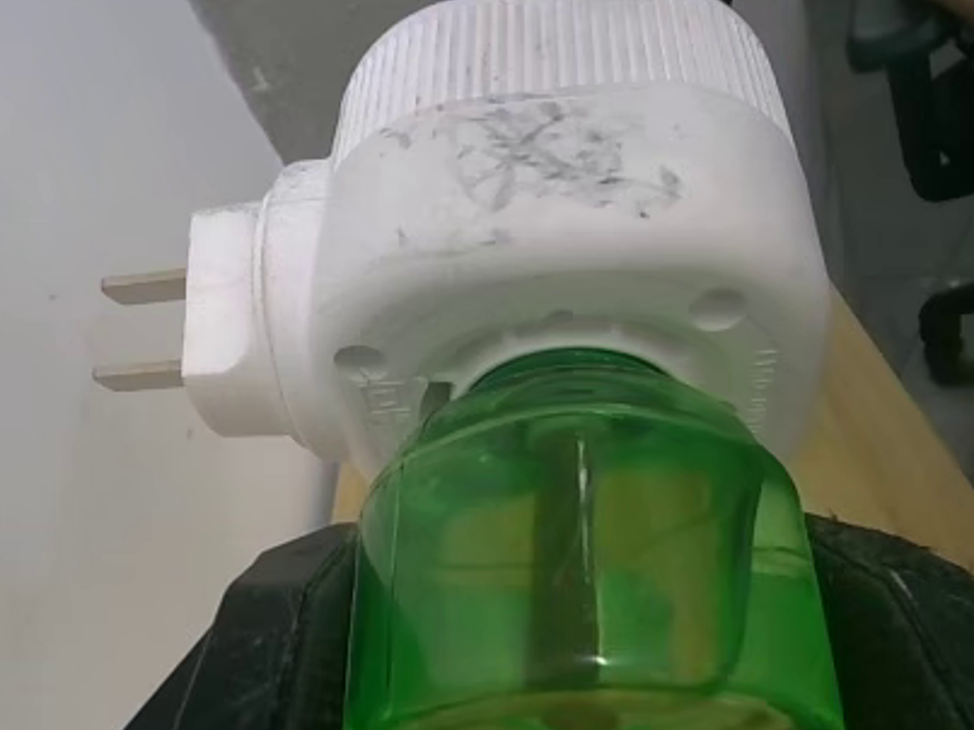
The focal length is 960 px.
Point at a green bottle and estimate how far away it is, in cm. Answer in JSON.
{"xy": [588, 639], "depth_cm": 6.7}
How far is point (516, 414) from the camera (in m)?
0.076
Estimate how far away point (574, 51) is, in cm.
9.2
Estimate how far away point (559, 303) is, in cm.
8.5
